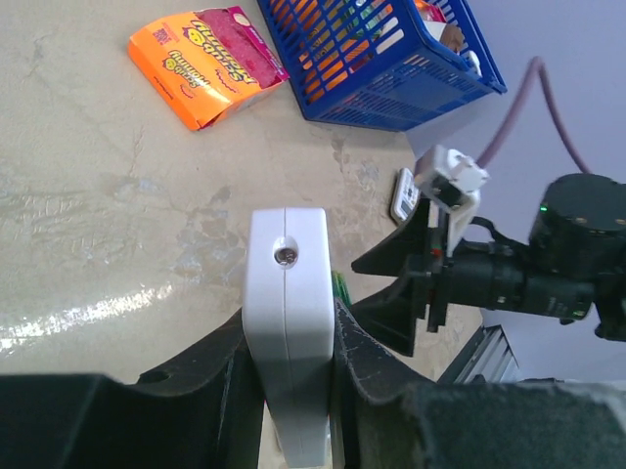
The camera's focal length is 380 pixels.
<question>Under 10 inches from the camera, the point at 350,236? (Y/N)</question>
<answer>N</answer>
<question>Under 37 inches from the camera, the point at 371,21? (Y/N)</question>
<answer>Y</answer>
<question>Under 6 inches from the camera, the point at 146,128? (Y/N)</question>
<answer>N</answer>
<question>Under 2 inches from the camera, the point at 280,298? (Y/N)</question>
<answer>N</answer>
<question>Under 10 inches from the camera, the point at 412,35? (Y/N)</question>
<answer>N</answer>
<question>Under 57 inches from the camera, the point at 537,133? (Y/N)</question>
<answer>Y</answer>
